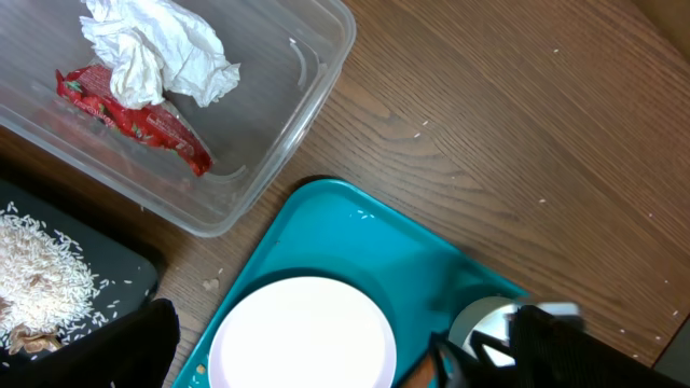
I need to know whether the tissue located at [156, 43] is less than 13 cm from the hand's fingertips.
Answer: nope
fingers to the red wrapper located at [149, 124] how far
Roughly is fine. Use a full sentence.
Answer: The gap from the gripper tips to the red wrapper located at [149, 124] is around 27 cm.
How much further along its pointing direction must the tool tip go to reach the level of the tray located at [339, 237]? Roughly is fine. Use a full sentence.
Answer: Depth-wise, along the approach, the tray located at [339, 237] lies in front of the fingers by 23 cm.
